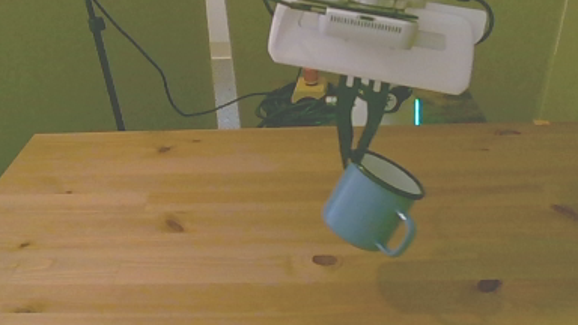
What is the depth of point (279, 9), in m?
0.571
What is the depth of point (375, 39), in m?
0.564
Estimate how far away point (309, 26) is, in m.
0.577
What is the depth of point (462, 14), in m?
0.539
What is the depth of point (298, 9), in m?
0.571
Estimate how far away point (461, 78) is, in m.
0.556
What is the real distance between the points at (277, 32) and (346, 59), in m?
0.073
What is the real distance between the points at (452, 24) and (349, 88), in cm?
11.4
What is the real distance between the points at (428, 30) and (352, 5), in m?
0.074
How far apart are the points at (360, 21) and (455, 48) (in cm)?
9.2
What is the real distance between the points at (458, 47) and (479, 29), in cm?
2.8
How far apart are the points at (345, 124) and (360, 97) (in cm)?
3.2
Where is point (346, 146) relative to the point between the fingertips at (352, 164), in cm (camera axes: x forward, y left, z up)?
-1.7, 0.8, 1.8
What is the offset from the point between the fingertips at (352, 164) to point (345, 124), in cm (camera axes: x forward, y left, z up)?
-2.4, 1.0, 4.1
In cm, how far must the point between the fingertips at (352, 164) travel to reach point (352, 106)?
6.7
